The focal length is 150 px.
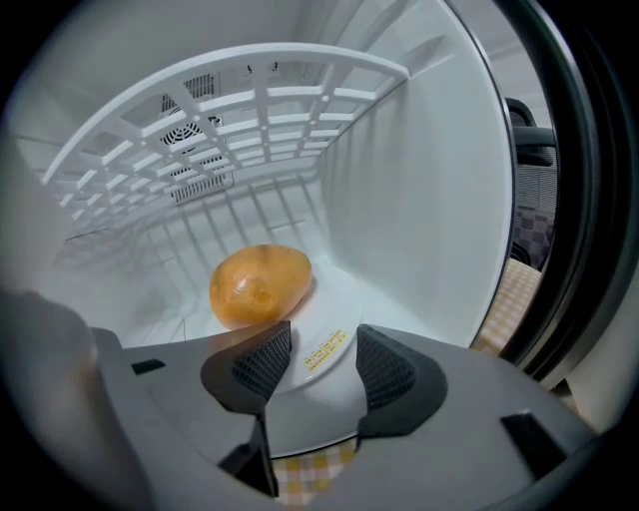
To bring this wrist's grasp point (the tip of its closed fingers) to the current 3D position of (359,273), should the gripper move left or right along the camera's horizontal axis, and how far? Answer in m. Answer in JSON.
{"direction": "right", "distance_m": 0.055}

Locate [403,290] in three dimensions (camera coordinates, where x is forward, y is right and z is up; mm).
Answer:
(112, 69, -32)

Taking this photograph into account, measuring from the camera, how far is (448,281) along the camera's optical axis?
72 mm

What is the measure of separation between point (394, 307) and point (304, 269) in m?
0.090

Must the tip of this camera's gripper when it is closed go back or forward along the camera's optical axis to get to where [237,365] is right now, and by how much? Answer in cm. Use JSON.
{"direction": "back", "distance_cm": 5.5}

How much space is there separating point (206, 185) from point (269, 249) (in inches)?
5.86

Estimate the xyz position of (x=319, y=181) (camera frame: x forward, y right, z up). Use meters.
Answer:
(0.206, 0.000, 0.103)

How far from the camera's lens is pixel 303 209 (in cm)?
22.1

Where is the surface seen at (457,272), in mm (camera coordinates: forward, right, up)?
(65, 75, -11)

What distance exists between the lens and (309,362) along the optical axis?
0.099 m

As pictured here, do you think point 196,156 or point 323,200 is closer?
point 196,156

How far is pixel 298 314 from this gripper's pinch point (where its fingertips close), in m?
0.025

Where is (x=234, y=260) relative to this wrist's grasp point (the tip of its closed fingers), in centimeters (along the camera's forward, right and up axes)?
(1.4, -6.7, 4.5)

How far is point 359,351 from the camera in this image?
94 millimetres

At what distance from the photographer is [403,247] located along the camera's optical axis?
0.328 feet

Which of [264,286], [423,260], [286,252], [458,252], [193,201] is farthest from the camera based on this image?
[193,201]

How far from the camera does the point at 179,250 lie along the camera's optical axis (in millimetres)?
180

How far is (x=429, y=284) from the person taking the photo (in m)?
0.086

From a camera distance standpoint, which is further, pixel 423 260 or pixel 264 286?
pixel 264 286

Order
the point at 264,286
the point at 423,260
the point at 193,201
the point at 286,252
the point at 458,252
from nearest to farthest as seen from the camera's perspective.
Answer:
the point at 458,252
the point at 423,260
the point at 264,286
the point at 286,252
the point at 193,201

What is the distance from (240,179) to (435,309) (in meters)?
0.256

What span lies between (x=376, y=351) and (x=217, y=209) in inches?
9.48

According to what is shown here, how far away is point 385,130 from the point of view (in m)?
0.077

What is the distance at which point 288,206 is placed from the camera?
0.213 m

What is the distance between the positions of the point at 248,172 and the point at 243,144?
0.089 m

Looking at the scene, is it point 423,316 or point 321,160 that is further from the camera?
point 321,160

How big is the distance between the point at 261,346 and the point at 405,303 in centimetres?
11.2
